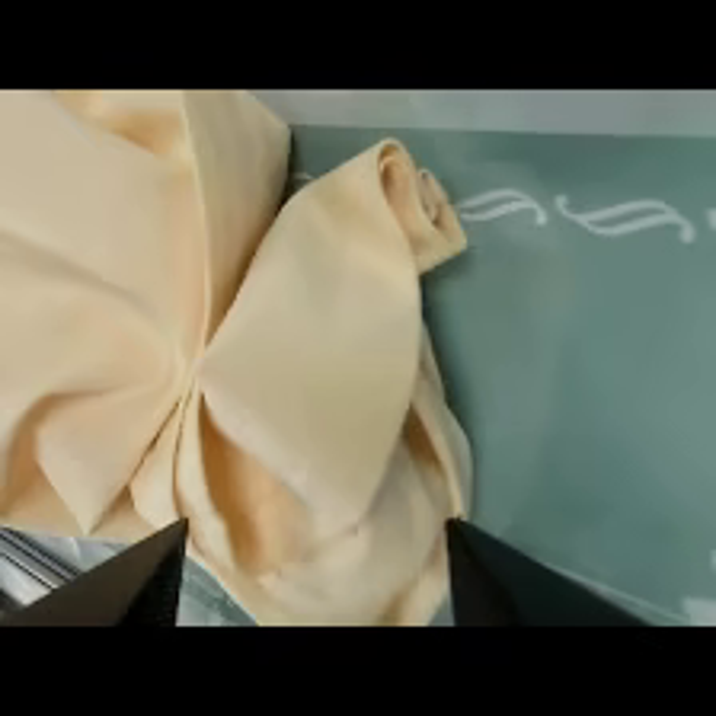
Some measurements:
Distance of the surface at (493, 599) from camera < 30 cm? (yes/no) Yes
